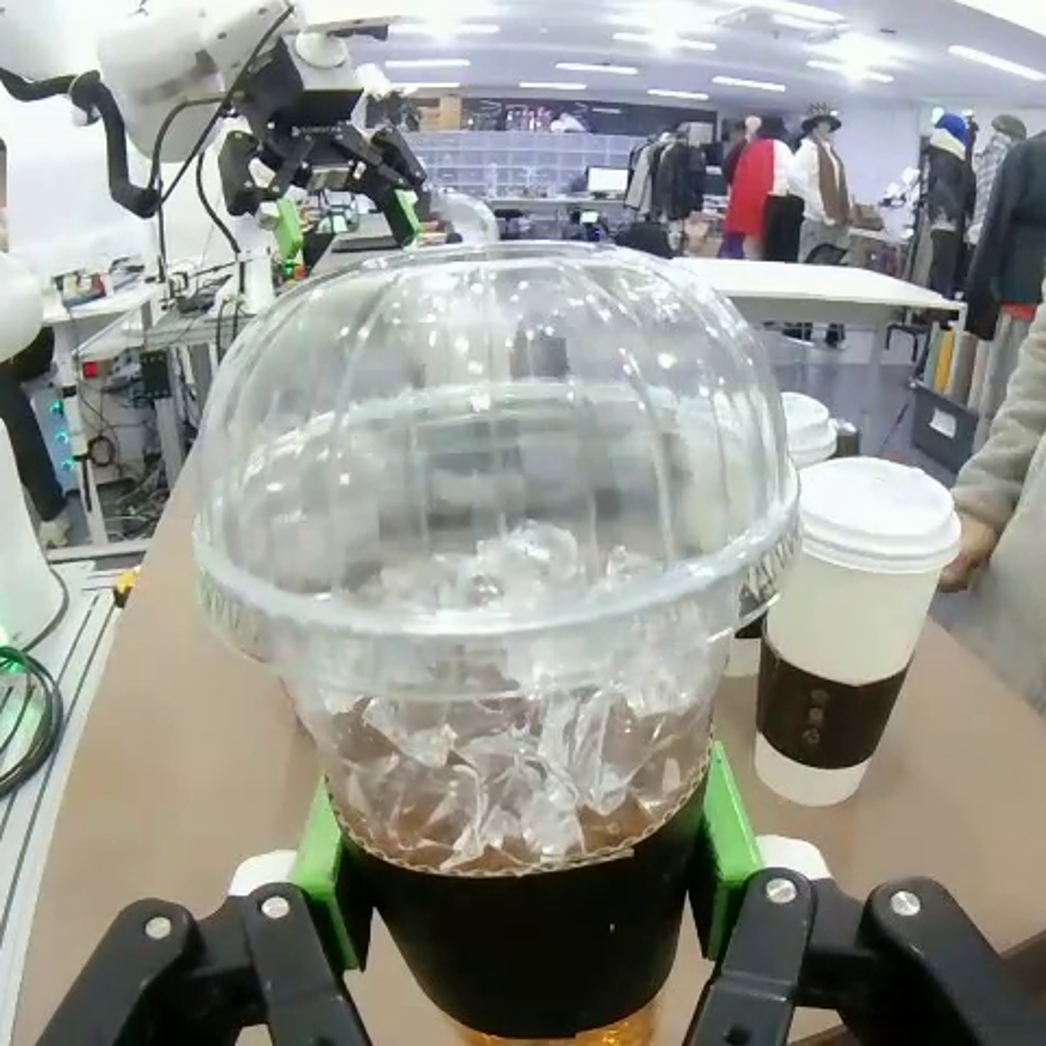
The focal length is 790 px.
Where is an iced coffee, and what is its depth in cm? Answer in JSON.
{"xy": [500, 657], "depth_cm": 8.0}
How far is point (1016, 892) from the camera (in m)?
0.33
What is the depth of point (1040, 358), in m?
0.54
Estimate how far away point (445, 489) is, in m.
0.08
